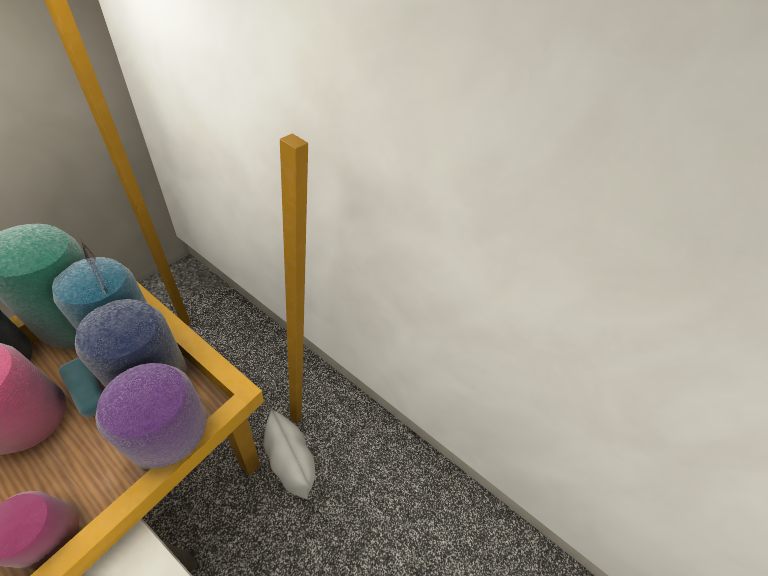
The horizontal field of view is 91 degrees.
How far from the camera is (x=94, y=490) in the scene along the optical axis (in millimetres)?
1155

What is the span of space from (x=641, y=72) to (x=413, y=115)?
0.40 meters

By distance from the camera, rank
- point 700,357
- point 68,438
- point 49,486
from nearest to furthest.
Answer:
point 700,357 < point 49,486 < point 68,438

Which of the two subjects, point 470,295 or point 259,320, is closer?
point 470,295

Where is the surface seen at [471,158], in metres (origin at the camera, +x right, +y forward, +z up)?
(0.179, 0.771, 0.265)

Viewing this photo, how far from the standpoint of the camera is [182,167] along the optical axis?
1.54 metres

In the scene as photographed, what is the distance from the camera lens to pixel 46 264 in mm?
1140

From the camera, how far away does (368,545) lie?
180.9 centimetres

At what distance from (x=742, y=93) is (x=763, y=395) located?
0.55m

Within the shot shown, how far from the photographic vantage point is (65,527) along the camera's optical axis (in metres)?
1.02

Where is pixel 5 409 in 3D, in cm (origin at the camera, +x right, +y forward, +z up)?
(-103.4, 102.8, -33.2)

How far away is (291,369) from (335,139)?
40.69 inches

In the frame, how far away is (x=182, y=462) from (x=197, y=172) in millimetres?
1055

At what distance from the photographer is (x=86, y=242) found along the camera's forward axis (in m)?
2.06

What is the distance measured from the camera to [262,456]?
197.2cm

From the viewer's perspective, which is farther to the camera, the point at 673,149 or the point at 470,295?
the point at 470,295

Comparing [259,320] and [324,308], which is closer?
[324,308]

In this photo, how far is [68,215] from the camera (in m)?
1.91

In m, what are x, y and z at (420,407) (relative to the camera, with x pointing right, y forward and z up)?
(0.145, 1.499, -0.476)

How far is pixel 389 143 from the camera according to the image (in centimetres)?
87.0

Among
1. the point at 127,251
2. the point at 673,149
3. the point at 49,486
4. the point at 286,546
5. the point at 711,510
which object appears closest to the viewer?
the point at 673,149

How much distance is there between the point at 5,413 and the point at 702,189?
167.0cm

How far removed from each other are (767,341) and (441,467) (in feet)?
5.74
